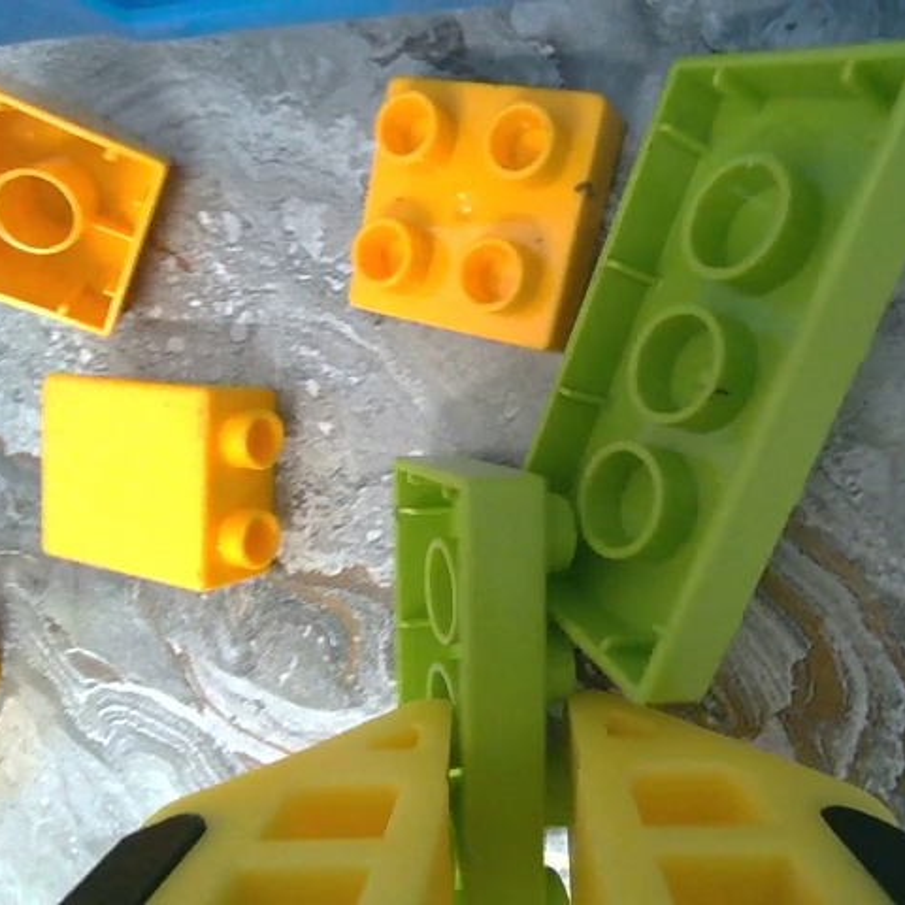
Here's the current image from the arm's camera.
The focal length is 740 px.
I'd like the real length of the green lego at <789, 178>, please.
6.4 centimeters
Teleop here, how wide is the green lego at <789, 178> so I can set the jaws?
3.1 centimeters
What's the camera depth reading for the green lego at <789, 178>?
7.0 centimeters
